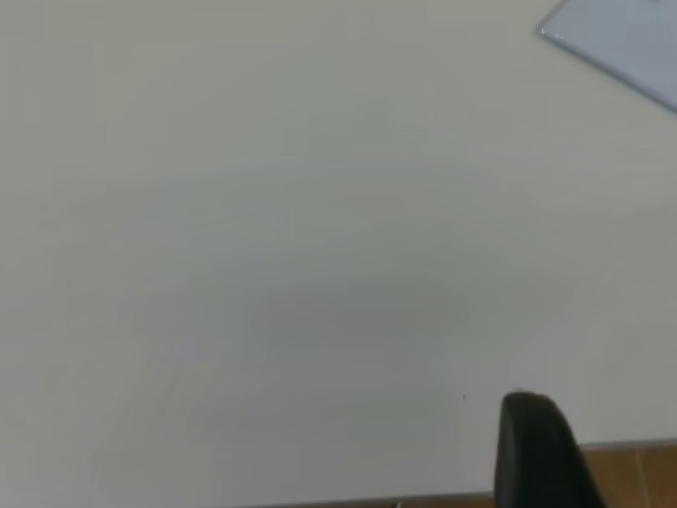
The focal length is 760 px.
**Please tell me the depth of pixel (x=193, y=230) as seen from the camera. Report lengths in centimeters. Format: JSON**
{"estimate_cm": 53.3}

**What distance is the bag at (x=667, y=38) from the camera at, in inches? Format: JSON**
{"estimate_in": 23.1}

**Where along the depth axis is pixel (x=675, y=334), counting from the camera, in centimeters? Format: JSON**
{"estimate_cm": 48.6}

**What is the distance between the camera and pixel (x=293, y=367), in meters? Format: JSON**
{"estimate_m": 0.487}

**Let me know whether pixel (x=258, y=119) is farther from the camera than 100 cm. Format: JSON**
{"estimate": false}

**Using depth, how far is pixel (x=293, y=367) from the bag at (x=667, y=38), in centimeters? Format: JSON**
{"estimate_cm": 37.9}

